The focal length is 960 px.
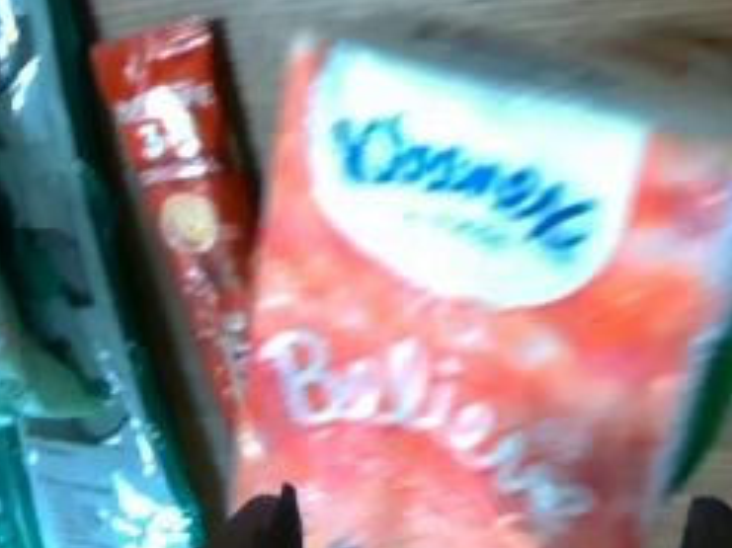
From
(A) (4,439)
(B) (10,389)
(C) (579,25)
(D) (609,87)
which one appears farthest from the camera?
(A) (4,439)

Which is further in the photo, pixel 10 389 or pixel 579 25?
pixel 10 389

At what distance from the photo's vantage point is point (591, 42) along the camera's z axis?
19.9cm

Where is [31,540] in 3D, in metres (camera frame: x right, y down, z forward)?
(-0.107, 0.086, 0.338)

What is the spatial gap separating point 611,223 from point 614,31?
11.3 cm

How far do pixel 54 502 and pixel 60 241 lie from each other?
0.094 m

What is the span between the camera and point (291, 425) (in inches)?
4.92

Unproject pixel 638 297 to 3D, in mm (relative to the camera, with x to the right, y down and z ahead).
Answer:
(28, 2, 98)

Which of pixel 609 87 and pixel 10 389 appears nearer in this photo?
pixel 609 87

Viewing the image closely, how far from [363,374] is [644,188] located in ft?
0.137

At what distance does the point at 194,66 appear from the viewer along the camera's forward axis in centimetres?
24.5

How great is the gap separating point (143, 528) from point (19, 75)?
140 millimetres

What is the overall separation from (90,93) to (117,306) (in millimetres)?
60

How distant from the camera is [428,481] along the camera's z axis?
11.8cm

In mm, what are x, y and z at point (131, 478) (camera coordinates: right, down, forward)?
(-68, 60, 304)

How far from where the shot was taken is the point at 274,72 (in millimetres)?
243

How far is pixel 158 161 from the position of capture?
0.842 ft

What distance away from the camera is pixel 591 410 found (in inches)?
4.12

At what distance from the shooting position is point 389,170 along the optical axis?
4.14 inches

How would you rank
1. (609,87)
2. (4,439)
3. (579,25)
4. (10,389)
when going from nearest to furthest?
(609,87) → (579,25) → (10,389) → (4,439)

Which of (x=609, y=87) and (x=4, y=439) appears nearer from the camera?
(x=609, y=87)

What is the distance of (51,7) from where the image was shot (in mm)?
259
